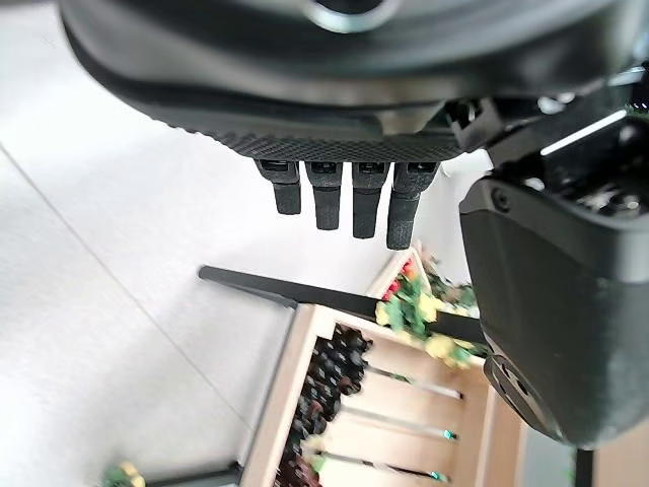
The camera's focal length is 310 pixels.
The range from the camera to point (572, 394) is 3 inches.
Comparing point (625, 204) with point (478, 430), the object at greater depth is point (478, 430).
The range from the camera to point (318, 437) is 17 inches.
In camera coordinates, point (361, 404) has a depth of 19 inches.
